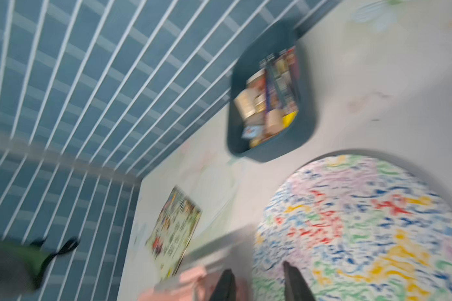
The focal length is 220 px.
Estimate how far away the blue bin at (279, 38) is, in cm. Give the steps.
True size ~ 25.8 cm
Edge pixels: (269, 160), (278, 21)
Apparent size = sqrt((278 - 269)**2 + (160 - 21)**2) = 139 px
Distance = focal length * true size / apparent size = 220 * 25.8 / 139 = 40.8 cm
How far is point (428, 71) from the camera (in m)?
0.260
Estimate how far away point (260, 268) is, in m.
0.319
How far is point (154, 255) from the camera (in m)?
0.563
